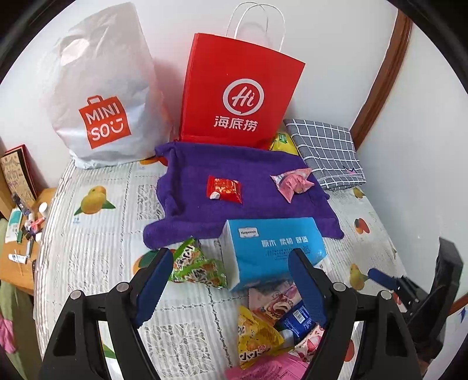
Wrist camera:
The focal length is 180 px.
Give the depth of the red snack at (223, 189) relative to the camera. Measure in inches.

roughly 12.6 inches

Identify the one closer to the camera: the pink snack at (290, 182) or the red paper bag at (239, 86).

the red paper bag

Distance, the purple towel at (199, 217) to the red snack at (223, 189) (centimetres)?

roughly 6.7 centimetres

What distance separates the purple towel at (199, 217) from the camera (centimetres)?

roughly 29.5 centimetres

